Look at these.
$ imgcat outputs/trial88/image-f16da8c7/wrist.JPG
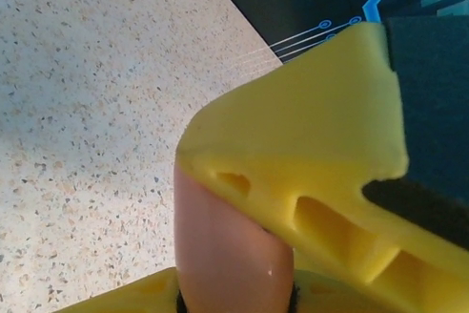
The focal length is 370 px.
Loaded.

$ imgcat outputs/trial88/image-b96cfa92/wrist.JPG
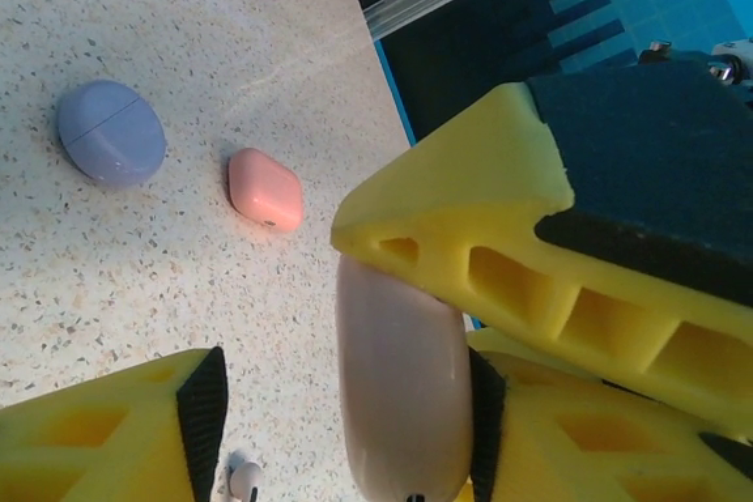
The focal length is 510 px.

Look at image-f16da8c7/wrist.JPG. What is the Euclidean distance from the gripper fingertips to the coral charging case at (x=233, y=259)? Roughly 3.6 cm.
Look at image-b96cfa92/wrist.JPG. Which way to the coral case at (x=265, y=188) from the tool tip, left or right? Left.
